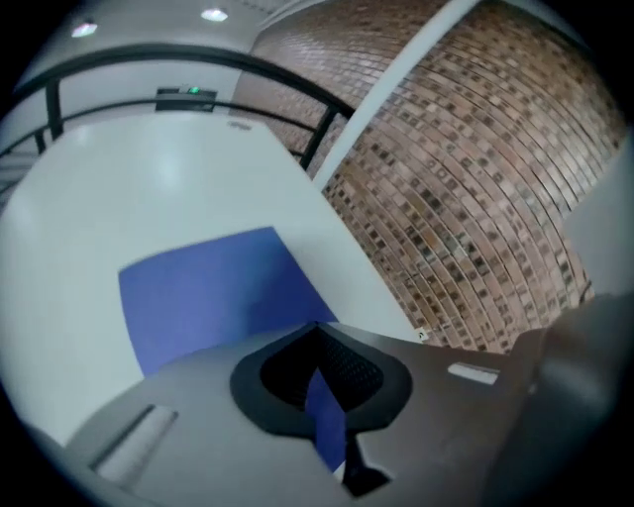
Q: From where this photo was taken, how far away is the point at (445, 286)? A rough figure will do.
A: around 61 cm
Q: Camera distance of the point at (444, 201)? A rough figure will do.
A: around 56 cm
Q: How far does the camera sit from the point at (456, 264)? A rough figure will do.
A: around 56 cm
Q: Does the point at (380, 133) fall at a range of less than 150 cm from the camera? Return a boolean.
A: true
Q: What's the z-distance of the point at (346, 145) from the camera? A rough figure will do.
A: around 72 cm
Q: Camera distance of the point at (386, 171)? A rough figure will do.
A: around 73 cm
